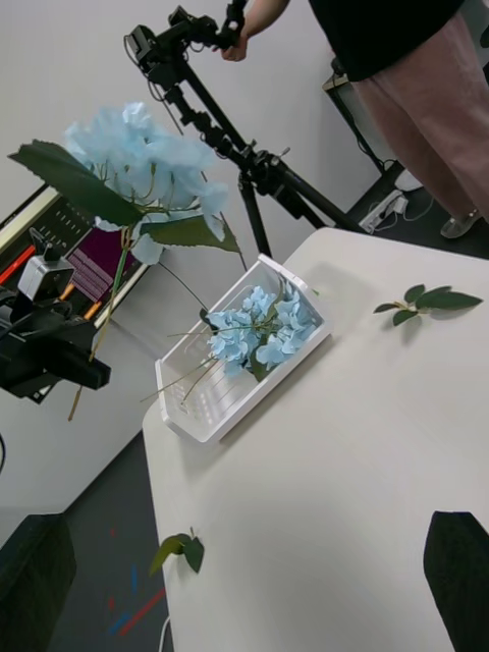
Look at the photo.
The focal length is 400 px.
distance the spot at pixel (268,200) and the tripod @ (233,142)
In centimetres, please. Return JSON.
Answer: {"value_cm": 126.8}
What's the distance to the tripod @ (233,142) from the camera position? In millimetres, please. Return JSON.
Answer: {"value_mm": 1173}
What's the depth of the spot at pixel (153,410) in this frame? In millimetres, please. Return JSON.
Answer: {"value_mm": 1104}
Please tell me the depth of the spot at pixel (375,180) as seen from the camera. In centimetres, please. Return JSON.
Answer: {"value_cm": 268.2}
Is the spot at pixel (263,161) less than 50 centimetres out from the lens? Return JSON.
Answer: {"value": false}
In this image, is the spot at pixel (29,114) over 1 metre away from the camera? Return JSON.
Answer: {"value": true}
